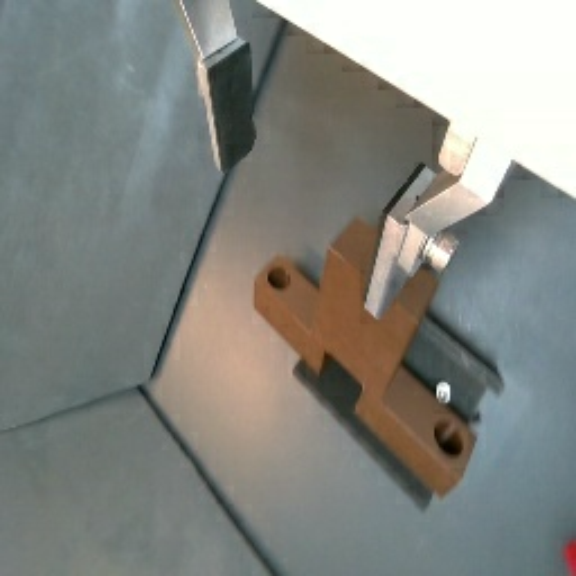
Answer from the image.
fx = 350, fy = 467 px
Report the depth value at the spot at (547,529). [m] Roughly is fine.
0.24 m
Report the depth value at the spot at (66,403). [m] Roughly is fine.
0.38 m
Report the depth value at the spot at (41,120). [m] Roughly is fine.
0.30 m
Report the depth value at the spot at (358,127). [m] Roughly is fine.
0.29 m
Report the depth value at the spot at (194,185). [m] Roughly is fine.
0.35 m
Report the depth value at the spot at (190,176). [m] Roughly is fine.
0.34 m
